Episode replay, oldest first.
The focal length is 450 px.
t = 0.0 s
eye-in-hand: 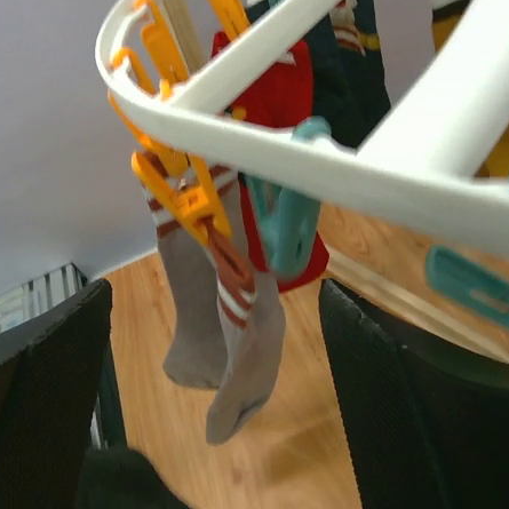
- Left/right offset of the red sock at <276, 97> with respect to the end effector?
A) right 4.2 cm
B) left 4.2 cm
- A)
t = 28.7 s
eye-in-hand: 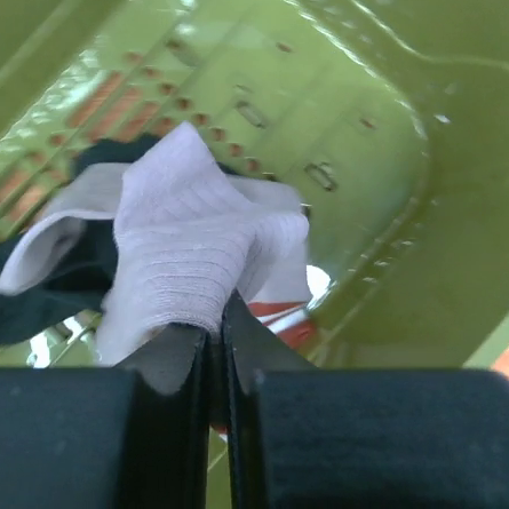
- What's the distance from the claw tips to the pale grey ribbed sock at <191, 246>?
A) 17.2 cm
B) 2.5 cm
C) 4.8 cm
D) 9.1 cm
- B)
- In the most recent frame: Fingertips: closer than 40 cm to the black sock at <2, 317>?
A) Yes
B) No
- A)
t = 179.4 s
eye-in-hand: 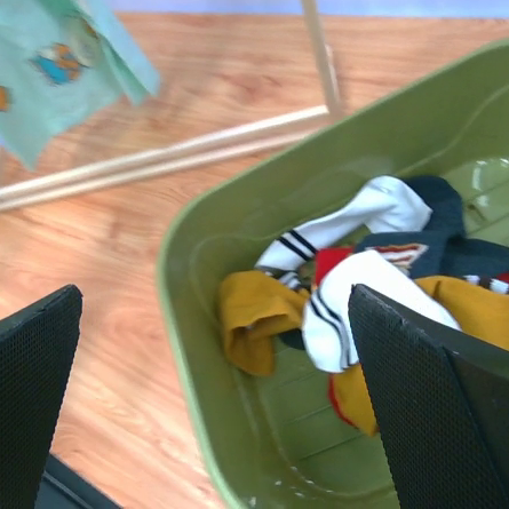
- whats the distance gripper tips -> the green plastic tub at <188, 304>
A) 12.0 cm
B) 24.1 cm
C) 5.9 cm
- B)
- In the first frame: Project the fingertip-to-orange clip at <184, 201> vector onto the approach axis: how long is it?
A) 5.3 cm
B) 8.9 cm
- A)
